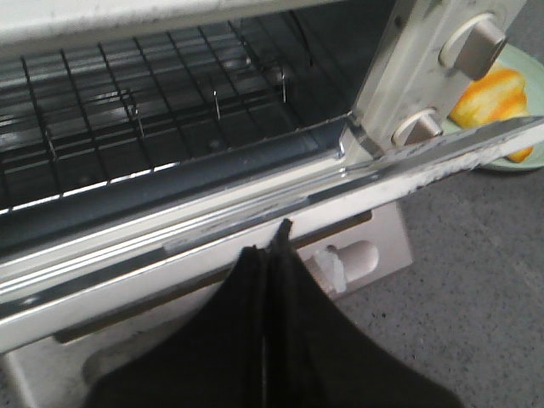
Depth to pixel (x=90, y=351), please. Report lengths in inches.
8.7 inches
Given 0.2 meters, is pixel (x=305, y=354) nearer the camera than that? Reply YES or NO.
YES
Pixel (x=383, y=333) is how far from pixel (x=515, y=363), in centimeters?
9.3 centimeters
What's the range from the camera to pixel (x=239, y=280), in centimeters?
10.0 centimeters
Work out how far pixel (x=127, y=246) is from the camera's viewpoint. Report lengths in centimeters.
22.1 centimeters
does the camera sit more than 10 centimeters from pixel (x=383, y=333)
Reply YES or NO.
YES
